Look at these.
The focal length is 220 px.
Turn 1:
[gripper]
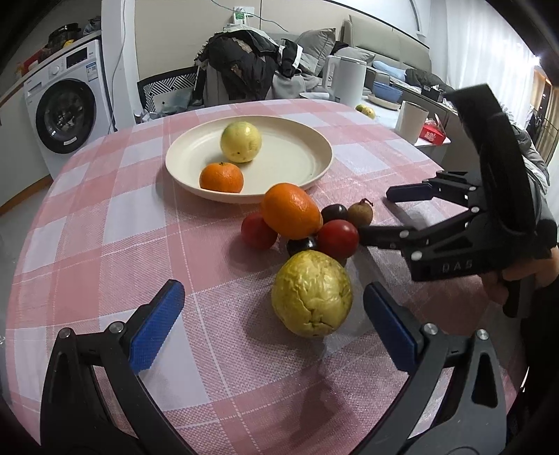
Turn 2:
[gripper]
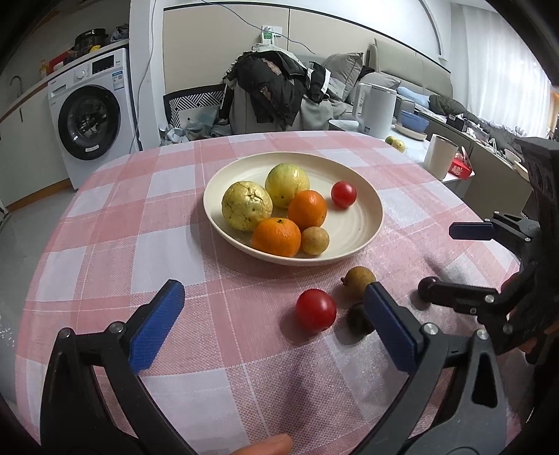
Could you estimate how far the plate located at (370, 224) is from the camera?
About 24.1 centimetres
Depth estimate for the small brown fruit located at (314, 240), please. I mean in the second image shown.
About 20.3 centimetres
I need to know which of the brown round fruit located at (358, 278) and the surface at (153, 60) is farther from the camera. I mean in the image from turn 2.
The surface at (153, 60)
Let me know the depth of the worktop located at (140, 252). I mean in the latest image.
About 21.2 centimetres
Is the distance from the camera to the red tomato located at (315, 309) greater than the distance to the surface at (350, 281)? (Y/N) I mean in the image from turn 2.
N
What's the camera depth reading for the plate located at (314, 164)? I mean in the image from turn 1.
About 28.3 centimetres
